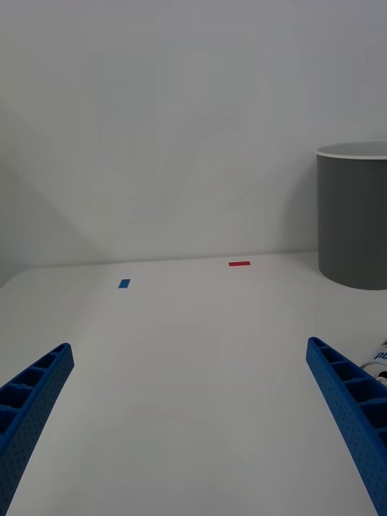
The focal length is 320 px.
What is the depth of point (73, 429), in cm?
34.2
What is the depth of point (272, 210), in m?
0.683
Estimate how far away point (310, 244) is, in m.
0.716
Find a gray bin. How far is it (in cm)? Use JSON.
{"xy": [355, 218], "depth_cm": 51.0}
